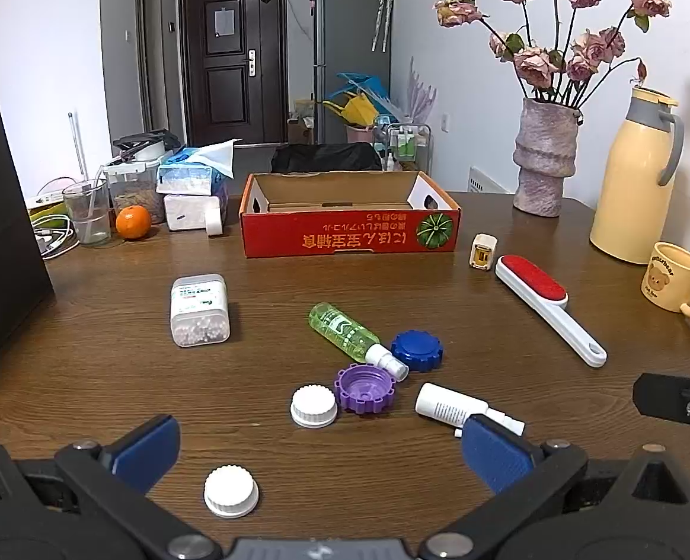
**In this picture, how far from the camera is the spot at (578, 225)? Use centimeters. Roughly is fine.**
85 cm

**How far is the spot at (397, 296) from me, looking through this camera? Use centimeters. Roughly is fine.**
57 cm

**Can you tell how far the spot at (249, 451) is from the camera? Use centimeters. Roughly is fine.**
34 cm

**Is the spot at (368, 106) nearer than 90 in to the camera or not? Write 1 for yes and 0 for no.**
0

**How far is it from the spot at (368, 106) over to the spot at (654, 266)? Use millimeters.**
2534 mm

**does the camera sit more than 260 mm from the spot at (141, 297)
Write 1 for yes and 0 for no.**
1

